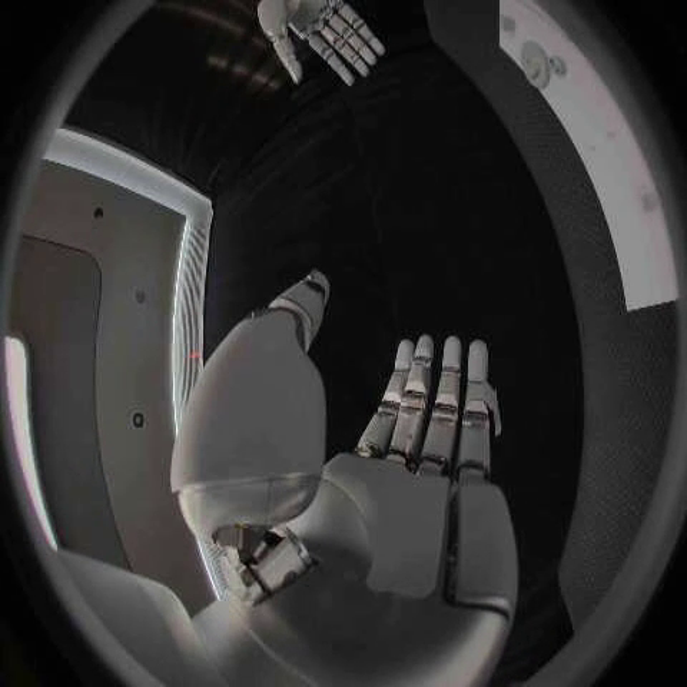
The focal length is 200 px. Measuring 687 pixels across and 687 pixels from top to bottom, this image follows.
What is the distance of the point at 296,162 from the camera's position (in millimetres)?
899

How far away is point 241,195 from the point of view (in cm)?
112.3

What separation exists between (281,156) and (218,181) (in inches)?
29.11

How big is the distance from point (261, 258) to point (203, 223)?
0.794 meters

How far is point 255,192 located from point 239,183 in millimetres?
304

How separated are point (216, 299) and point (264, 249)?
0.459 metres

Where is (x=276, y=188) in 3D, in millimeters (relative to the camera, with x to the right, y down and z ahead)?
(-407, -706, 954)

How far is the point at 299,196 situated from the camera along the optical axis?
0.862 metres

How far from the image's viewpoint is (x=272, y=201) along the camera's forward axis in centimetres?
95.5

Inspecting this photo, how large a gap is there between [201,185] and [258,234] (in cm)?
90.6

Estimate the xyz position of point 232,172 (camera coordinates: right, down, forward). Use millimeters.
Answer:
(-938, -1103, 1203)

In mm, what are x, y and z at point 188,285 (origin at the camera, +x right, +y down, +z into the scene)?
(-1075, -301, 1039)

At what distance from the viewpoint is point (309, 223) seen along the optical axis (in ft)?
2.661

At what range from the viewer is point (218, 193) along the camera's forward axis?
131.5 centimetres

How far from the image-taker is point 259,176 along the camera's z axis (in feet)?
3.445

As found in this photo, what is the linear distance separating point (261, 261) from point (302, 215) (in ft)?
0.951

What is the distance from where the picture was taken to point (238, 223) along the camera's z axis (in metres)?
1.085

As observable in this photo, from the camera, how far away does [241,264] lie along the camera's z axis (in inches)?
39.66
